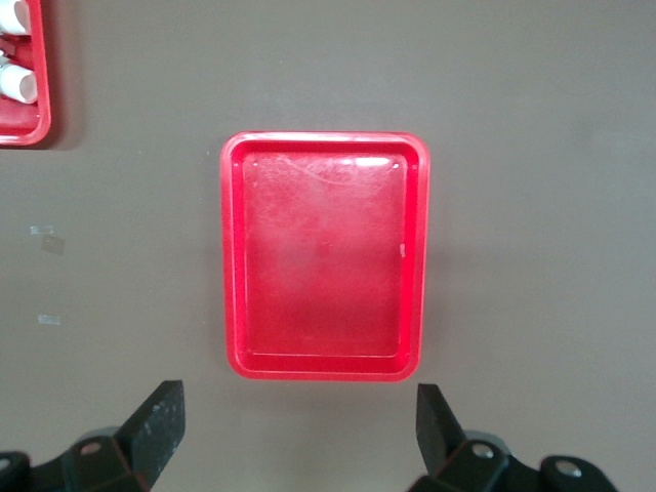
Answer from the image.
Query: gripper pushed 20 cm where it points... still short of the tray at pixel (323, 256)? Answer yes or no.
Result: yes
